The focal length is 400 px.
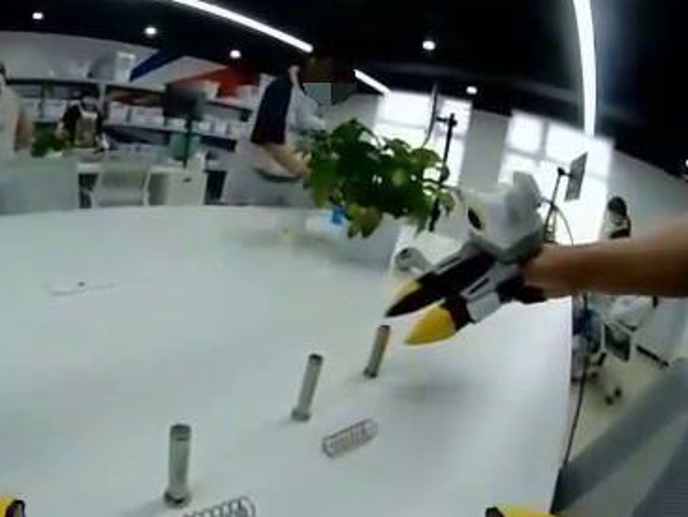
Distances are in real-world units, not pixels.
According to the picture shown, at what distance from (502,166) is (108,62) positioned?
17.372 feet

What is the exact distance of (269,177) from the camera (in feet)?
5.151

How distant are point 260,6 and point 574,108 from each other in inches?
161.24

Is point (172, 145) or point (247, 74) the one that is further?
point (247, 74)

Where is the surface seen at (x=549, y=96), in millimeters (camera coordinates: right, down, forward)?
(2678, -2118, 4304)

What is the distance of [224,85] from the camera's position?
5.397m

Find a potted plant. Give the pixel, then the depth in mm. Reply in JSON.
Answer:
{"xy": [382, 177], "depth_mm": 881}

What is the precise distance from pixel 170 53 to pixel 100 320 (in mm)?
5669

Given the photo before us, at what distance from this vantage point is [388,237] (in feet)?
3.102

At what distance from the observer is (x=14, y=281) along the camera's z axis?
0.411 meters

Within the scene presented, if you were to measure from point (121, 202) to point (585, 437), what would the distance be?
3.600 meters

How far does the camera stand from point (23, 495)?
0.468 feet

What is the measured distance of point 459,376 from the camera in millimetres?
459

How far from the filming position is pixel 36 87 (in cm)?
343.0

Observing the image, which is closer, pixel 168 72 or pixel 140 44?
pixel 140 44

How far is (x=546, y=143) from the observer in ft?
15.312

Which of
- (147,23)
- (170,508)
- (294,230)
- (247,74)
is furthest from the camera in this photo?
(247,74)

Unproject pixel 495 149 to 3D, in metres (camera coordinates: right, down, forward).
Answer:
(2.093, -1.524, 5.051)
